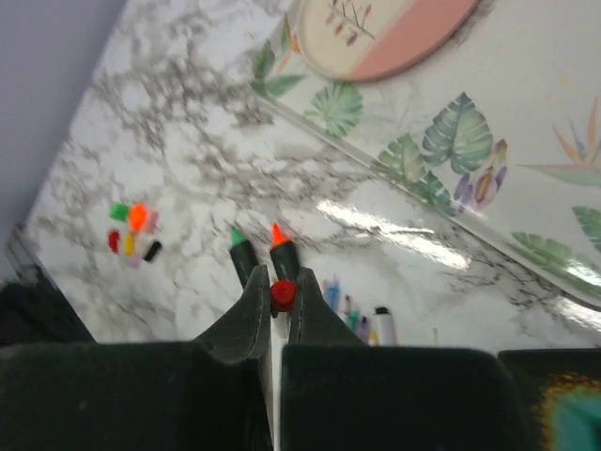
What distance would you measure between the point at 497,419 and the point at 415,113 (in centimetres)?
33.1

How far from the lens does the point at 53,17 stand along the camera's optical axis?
0.69m

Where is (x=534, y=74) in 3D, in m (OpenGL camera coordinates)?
(0.178, 0.117, -0.280)

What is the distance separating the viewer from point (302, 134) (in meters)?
0.40

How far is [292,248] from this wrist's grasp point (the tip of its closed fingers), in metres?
0.21

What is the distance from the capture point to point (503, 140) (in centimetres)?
28.2

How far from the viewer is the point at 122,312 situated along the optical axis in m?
0.51

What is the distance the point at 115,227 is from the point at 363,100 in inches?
16.64

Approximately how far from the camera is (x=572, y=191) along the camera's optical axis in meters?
0.25

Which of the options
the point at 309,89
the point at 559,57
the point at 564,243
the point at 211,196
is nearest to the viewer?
the point at 564,243

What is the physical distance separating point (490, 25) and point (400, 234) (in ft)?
0.63

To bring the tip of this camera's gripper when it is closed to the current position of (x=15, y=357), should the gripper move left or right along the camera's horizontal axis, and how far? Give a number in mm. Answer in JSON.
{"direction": "left", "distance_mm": 21}

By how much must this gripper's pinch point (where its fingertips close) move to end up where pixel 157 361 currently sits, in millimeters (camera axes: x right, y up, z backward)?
(-7, 7, 116)

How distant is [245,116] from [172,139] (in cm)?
14.2

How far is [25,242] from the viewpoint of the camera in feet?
2.44

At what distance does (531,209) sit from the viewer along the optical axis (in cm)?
26.2

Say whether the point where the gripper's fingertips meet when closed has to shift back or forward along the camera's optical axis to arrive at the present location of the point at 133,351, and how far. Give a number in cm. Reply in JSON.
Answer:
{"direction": "back", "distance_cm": 11.5}

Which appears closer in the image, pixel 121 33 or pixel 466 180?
pixel 466 180

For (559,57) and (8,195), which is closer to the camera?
(559,57)

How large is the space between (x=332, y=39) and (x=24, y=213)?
76.7cm

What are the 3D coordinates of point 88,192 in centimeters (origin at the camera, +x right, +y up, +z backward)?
(-37.8, 6.2, -64.5)

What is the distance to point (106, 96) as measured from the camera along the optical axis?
69.7cm

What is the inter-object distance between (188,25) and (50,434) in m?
0.68

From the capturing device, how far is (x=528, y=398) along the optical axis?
226 millimetres

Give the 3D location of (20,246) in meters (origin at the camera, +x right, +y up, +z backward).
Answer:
(-0.585, -0.040, -0.753)

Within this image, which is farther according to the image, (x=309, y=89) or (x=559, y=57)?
(x=309, y=89)

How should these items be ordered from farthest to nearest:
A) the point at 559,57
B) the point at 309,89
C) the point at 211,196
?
the point at 211,196 > the point at 309,89 > the point at 559,57
